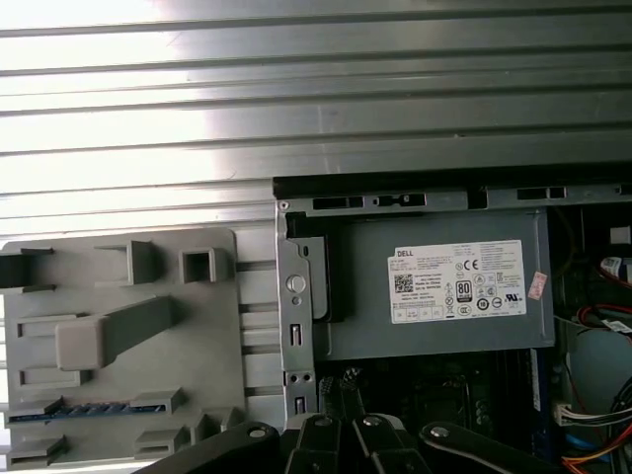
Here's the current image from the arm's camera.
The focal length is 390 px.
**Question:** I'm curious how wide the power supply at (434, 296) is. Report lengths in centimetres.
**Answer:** 7.8 centimetres.

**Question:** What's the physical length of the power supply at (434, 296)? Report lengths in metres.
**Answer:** 0.119 metres.

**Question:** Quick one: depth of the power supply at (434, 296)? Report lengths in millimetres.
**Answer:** 219 millimetres.

